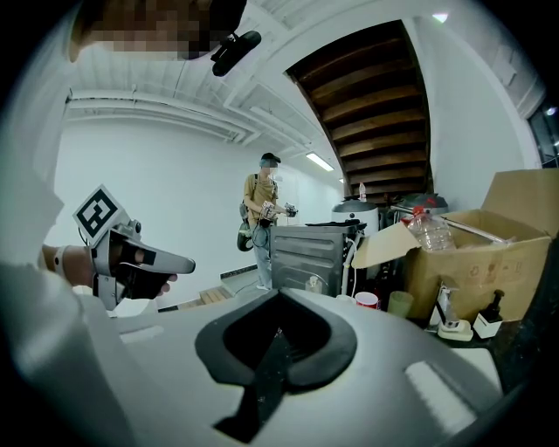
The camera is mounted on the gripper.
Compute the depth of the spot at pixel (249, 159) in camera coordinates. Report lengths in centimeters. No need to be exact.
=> Approx. 227 cm
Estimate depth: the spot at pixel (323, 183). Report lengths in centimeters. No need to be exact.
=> Approx. 433 cm
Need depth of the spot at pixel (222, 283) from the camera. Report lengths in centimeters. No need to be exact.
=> Approx. 181 cm
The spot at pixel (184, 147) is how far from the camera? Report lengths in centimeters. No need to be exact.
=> Approx. 149 cm
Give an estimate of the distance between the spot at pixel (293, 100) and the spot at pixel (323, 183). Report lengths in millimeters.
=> Approx. 3294 mm
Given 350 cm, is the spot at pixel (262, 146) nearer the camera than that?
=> Yep
